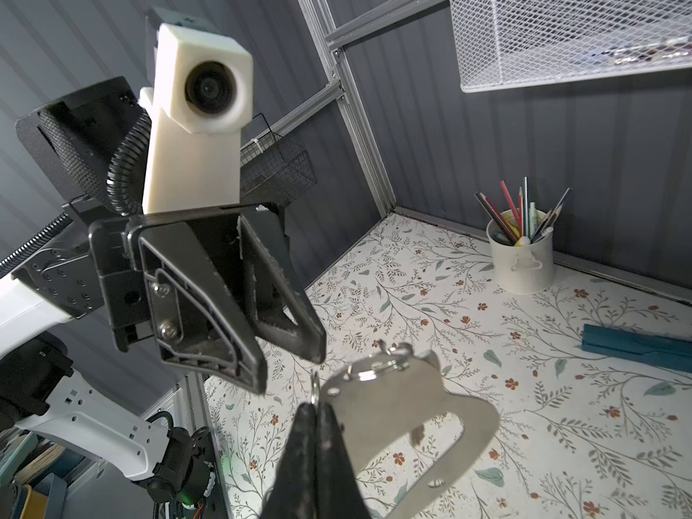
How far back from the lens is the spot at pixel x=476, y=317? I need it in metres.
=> Maybe 0.572 metres.
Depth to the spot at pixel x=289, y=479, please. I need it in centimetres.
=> It's about 6.5 centimetres away.
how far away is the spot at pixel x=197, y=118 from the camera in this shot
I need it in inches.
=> It's roughly 4.6 inches from the lens.
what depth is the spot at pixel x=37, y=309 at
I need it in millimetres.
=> 217 millimetres or so.
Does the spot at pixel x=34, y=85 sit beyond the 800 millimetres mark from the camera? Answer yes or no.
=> no
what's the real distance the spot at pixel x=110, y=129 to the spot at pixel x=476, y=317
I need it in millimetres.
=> ~587 millimetres
